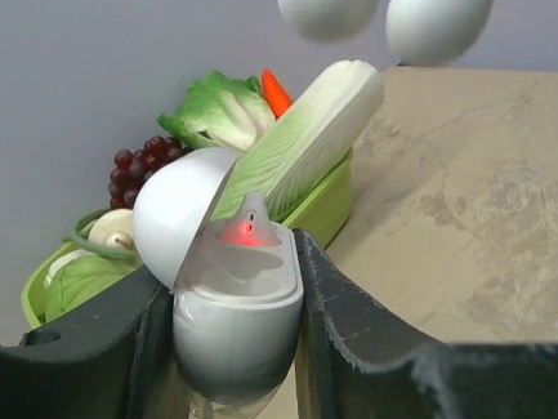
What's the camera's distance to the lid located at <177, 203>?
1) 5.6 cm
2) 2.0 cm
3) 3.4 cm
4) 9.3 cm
4
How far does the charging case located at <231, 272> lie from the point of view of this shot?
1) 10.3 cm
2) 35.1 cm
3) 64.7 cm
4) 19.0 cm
1
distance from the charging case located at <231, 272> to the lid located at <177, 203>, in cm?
2.0 cm
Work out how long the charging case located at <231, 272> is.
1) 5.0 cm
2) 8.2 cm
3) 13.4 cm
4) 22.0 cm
1
